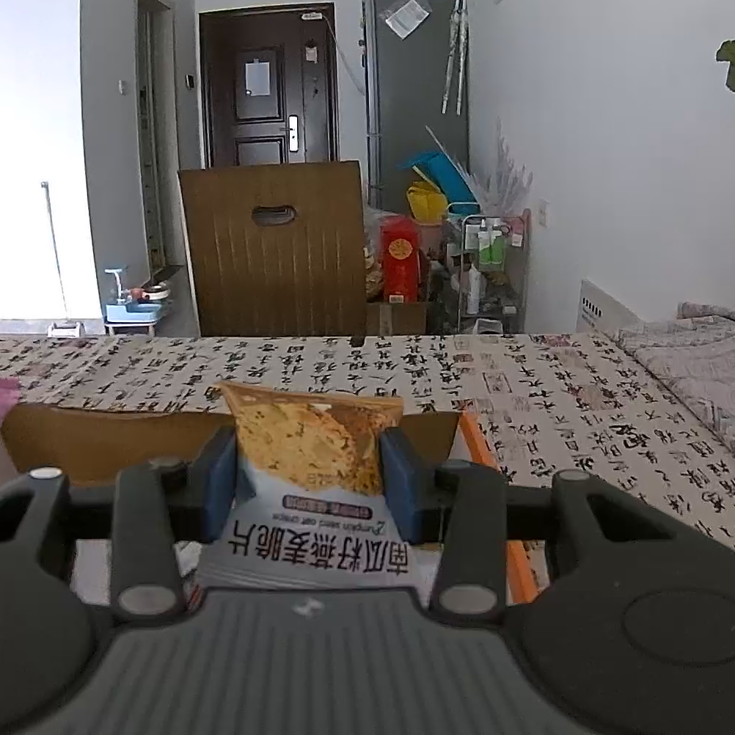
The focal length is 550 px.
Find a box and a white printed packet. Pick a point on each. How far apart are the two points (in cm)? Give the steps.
Box: at (273, 236), depth: about 113.6 cm
White printed packet: at (310, 521), depth: about 11.8 cm
Gap across the image: about 21.7 cm
Depth gap = 113.6 - 11.8 = 101.8 cm
Straight-line distance = sqrt(gap across the image^2 + depth gap^2) = sqrt(21.7^2 + 101.8^2) = 104.1 cm
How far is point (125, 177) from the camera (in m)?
3.083
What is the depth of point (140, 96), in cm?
330.0
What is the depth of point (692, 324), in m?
0.555
